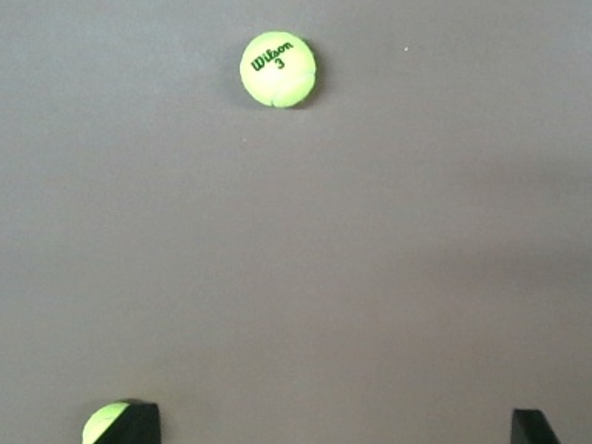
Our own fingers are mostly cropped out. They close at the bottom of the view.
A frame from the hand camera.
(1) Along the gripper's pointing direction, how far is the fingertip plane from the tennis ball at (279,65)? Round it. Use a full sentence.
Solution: Moving straight along its axis, the tool tip reaches the level of the tennis ball at (279,65) after 38 centimeters.
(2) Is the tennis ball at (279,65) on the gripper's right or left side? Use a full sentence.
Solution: For alignment with the tennis ball at (279,65), the direction of travel is left.
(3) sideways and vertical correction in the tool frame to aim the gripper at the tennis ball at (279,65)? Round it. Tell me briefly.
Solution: Shift 7 centimeters to the left and 16 centimeters up.
